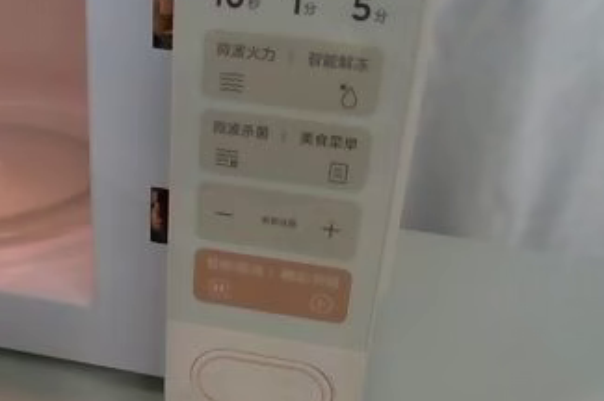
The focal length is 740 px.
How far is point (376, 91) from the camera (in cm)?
23.5
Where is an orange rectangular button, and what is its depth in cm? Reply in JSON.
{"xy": [235, 281], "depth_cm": 27.5}
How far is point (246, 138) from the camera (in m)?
0.250
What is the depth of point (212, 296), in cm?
28.0
